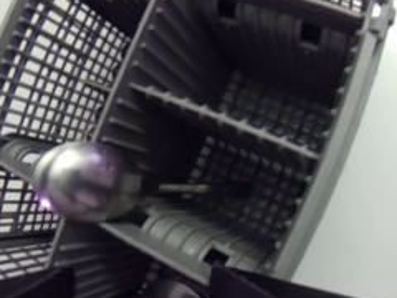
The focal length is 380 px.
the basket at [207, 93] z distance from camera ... 0.205 m
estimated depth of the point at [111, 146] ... 0.135 m
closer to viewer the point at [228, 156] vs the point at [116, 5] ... the point at [116, 5]
